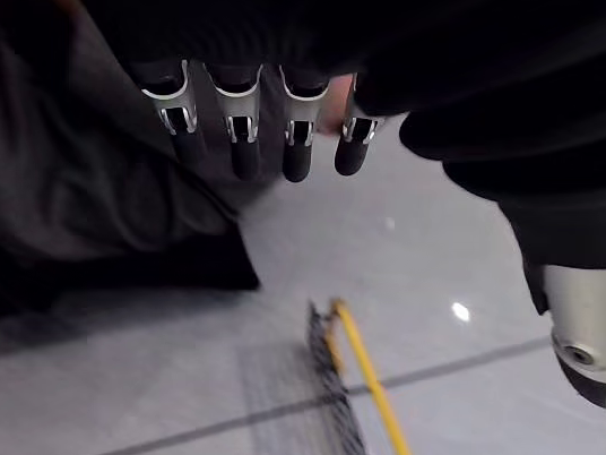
1. Looking at this photo, what's the depth of the spot at (197, 45)?
approximately 7.5 cm
2. Please verify whether the lens is less than 6 cm from the spot at (233, 91). (Y/N)
N
3. Find the distance between the spot at (157, 101) and the camera.
approximately 11.1 cm
4. Give me the range from the camera to the spot at (193, 29).
approximately 7.1 cm
5. the camera and the spot at (157, 37) less than 3 cm apart? (Y/N)
N
6. In the actual world, the spot at (360, 85) is how far from the spot at (167, 35)?
approximately 4.6 cm
7. what is distance of the spot at (167, 35) to the camera
approximately 7.3 cm
